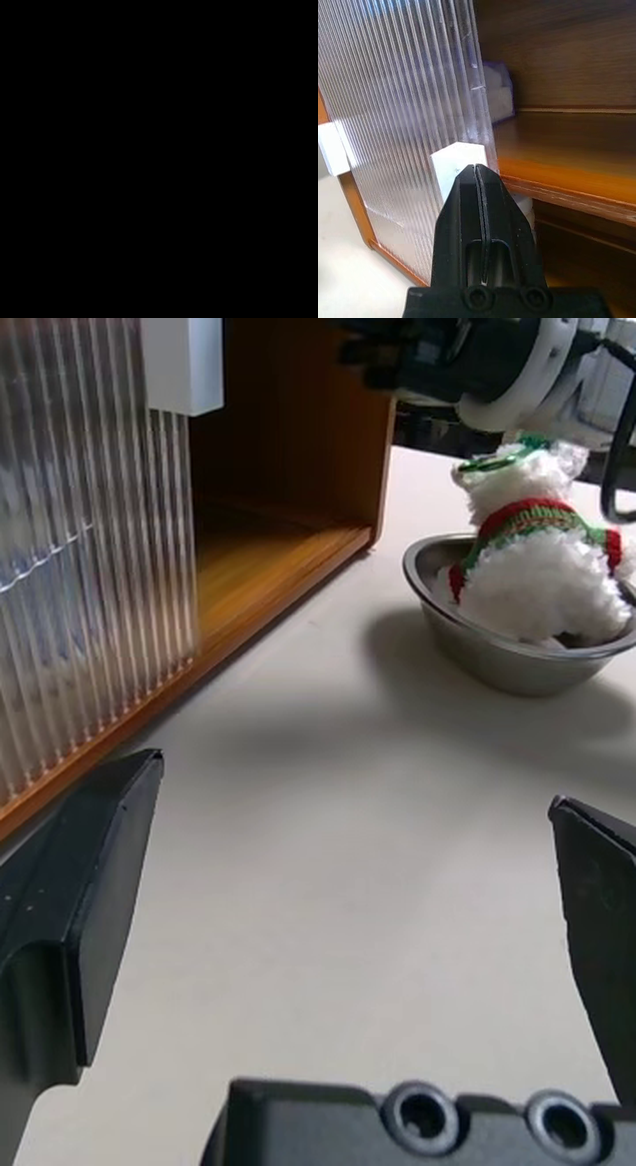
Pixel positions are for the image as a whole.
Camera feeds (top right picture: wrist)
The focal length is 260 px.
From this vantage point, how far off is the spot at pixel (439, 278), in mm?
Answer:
64 millimeters
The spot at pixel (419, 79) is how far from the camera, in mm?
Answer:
136 millimeters
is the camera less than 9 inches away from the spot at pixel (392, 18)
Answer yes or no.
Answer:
yes
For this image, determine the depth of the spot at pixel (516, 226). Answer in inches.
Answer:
3.1 inches
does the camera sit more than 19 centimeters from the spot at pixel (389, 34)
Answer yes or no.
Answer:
no
